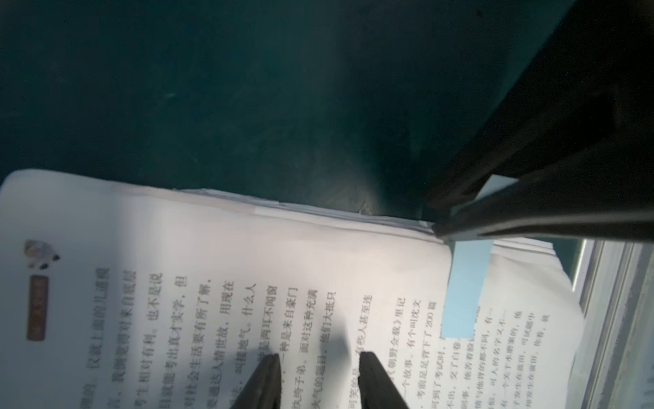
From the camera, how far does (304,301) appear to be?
4.00 inches

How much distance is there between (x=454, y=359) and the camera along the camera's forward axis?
11.9 centimetres

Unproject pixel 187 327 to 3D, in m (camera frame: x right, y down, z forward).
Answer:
(-0.056, 0.046, 0.091)

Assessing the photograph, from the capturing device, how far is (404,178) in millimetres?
117

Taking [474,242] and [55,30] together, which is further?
[474,242]

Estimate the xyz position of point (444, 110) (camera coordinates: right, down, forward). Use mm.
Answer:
(57, -43, 118)

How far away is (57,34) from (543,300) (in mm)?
242

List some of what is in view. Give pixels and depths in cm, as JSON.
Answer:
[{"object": "sticky note", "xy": [466, 286], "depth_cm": 11.8}]

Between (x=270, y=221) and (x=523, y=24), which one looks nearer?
(x=270, y=221)

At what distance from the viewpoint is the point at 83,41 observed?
83 millimetres

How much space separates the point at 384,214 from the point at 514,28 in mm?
108

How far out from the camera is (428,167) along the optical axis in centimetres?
12.0

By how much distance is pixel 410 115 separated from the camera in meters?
0.114

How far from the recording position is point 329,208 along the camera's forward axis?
0.361 ft

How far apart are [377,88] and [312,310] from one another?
0.097 meters

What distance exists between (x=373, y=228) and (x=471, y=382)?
0.093 m

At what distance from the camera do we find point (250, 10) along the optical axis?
0.094m
